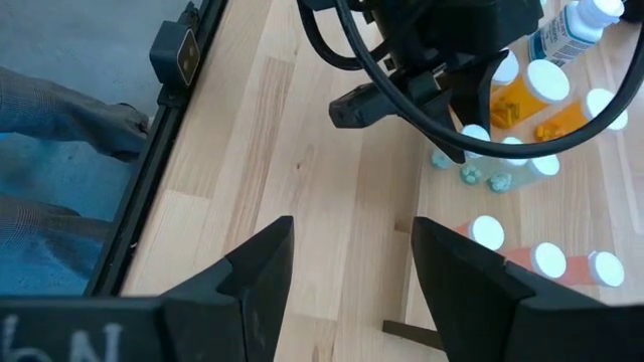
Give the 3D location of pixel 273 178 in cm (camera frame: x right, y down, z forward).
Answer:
(-4.7, -0.4, 33.7)

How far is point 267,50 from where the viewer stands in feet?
1.269

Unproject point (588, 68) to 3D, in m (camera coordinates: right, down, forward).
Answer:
(0.406, -0.171, 0.488)

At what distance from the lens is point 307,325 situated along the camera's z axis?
0.298 meters

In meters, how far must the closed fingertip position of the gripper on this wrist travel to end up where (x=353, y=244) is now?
0.228

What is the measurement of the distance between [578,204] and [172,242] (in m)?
0.418

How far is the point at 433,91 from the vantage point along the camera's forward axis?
237 mm

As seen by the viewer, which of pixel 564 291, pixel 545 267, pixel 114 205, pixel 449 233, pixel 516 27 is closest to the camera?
pixel 564 291

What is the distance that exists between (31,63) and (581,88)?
5.410ft

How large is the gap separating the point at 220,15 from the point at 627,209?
57.2 centimetres

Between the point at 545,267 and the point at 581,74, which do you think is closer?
the point at 545,267

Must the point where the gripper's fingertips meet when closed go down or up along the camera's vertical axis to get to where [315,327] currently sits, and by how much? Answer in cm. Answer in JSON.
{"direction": "down", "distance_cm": 11.4}

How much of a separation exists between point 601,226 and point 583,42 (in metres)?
0.223

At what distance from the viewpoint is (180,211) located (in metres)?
0.309

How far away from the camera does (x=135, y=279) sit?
284 mm

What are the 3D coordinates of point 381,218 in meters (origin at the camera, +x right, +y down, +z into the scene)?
(0.067, 0.039, 0.346)

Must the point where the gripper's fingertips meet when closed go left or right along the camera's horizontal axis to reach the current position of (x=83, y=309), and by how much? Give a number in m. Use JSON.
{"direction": "left", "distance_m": 0.036}

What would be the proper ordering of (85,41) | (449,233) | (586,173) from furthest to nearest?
(85,41)
(586,173)
(449,233)

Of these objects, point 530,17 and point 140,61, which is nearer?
point 530,17

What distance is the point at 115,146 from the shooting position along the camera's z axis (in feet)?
2.879

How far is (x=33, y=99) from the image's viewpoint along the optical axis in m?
0.656

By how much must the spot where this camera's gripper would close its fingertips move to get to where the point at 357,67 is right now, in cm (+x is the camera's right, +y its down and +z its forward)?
(1.7, -9.9, 12.0)

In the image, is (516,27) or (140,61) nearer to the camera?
(516,27)

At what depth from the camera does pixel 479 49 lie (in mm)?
195

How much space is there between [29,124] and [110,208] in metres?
0.448

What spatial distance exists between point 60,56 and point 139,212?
1339mm

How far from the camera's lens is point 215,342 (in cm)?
4.8
